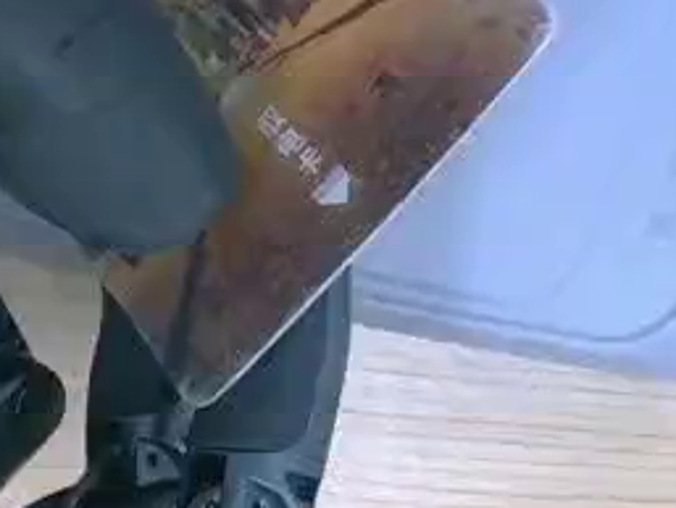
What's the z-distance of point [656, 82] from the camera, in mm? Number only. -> 160
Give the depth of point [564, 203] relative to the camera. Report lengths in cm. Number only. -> 16.3
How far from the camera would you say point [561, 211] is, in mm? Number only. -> 163
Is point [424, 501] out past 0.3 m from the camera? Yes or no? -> No.
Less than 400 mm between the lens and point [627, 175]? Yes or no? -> Yes.
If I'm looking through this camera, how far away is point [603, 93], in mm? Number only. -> 159
